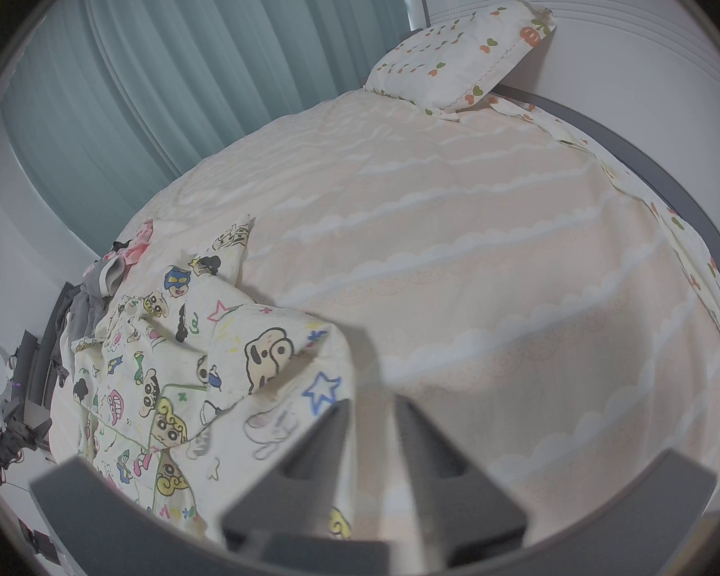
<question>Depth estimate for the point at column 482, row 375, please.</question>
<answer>About 10.7 centimeters</answer>
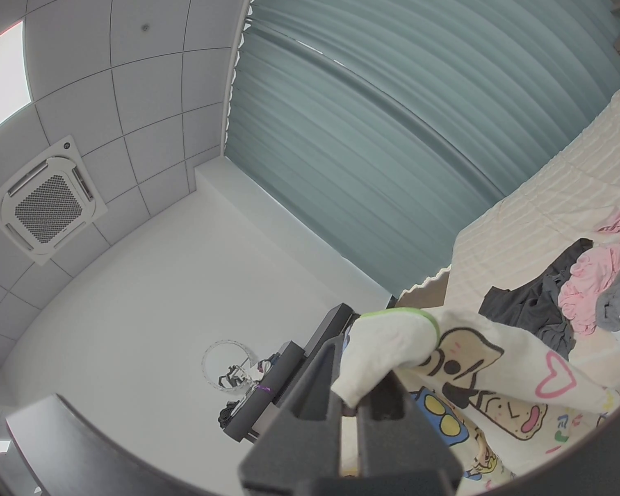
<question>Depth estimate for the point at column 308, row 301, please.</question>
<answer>About 248.5 centimeters</answer>
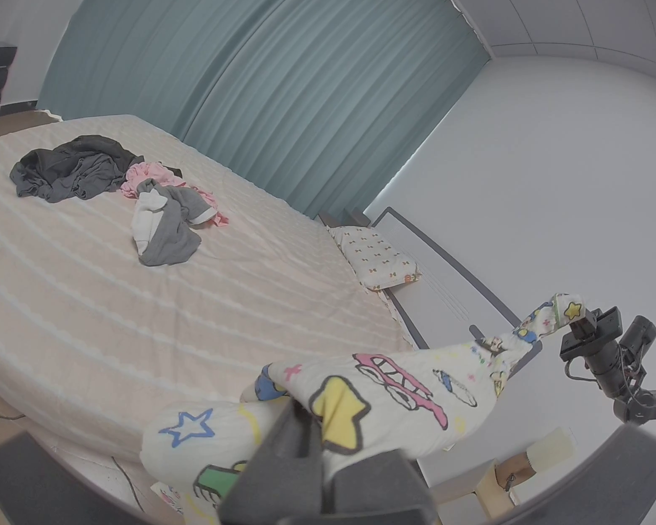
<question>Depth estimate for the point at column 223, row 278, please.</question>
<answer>About 52.2 centimeters</answer>
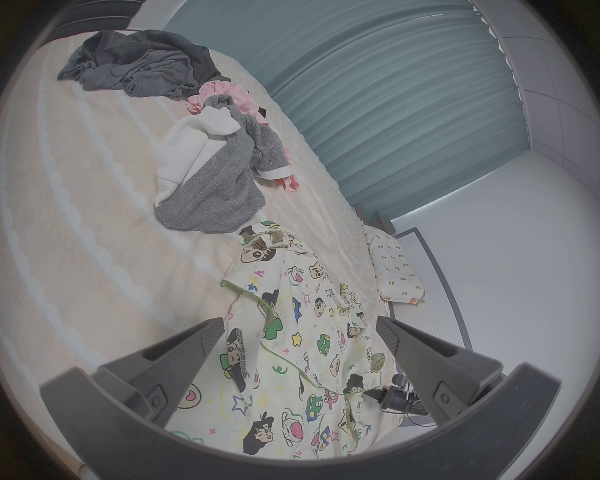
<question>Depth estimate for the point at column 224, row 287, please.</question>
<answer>About 19.2 centimeters</answer>
